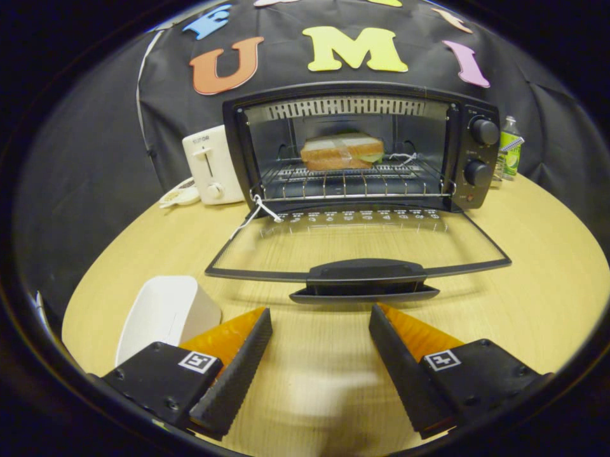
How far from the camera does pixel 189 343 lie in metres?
0.08

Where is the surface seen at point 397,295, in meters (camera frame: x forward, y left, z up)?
(0.127, -0.063, -0.053)

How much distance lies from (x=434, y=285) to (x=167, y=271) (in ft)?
0.99

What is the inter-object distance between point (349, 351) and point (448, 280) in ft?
0.40

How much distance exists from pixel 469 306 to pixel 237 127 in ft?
1.04

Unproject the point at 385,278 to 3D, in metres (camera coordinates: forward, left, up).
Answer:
(0.123, -0.051, -0.037)

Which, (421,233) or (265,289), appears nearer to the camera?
(265,289)

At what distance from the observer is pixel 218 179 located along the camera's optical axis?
1.078ft

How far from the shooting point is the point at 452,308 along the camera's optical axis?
0.13 metres

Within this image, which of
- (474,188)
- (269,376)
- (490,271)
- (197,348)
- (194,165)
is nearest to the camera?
(197,348)

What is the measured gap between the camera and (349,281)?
0.13 m

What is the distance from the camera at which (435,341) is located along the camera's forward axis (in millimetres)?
78

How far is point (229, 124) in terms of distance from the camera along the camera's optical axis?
203mm

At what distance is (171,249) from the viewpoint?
0.26m

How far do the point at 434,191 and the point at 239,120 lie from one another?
0.879ft

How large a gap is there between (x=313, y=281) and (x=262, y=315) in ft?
0.15

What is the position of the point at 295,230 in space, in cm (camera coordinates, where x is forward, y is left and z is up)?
(26.1, 1.2, -0.3)

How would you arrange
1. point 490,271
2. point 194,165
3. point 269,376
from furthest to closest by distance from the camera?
point 194,165 > point 490,271 > point 269,376

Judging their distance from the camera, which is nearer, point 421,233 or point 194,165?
point 421,233

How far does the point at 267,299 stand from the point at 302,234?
0.352ft

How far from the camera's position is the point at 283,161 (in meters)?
0.35

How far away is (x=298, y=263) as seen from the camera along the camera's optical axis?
208mm

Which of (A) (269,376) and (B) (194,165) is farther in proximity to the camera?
(B) (194,165)
